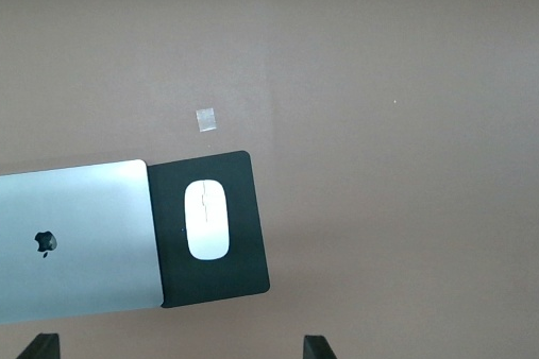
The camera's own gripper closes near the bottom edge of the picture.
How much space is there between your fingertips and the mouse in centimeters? My estimate: 42.0 centimetres.
